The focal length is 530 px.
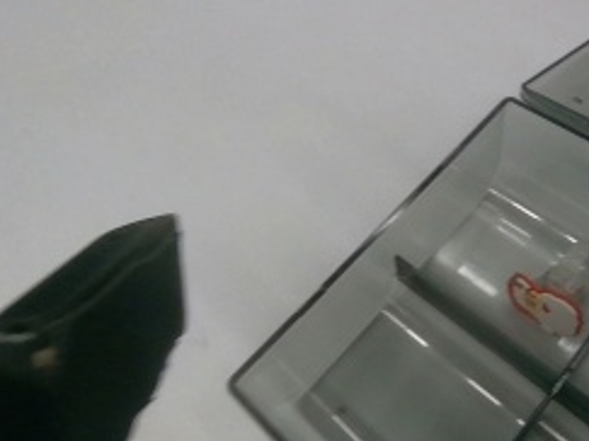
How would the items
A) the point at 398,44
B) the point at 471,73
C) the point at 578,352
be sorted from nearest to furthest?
the point at 578,352, the point at 471,73, the point at 398,44

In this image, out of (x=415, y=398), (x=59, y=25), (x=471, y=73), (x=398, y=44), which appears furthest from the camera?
(x=59, y=25)

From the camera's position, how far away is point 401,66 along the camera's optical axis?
244mm

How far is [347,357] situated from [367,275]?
0.117 ft

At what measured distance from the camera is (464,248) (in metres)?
0.18

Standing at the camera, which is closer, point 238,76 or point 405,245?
point 405,245

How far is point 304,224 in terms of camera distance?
0.21m

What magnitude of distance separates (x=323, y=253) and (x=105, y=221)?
0.10 meters

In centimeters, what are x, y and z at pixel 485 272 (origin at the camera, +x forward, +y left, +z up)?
(17.4, -6.6, -1.8)

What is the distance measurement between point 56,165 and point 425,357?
193mm

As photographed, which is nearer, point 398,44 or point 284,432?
point 284,432

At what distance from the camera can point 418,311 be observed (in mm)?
176

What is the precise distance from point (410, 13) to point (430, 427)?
20.0 centimetres

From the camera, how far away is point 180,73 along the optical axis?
0.28 m

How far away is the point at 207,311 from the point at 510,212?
0.12 metres

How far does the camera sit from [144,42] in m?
0.30

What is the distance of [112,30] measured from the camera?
31.2 cm

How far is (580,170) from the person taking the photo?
0.16 m

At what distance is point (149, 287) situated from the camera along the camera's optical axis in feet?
0.26

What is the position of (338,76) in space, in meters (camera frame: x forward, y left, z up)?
(0.250, -0.021, 0.069)

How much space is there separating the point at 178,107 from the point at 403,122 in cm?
11.1

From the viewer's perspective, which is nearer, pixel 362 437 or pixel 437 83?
pixel 362 437

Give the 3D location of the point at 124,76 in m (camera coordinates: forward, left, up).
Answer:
(0.288, 0.087, 0.076)
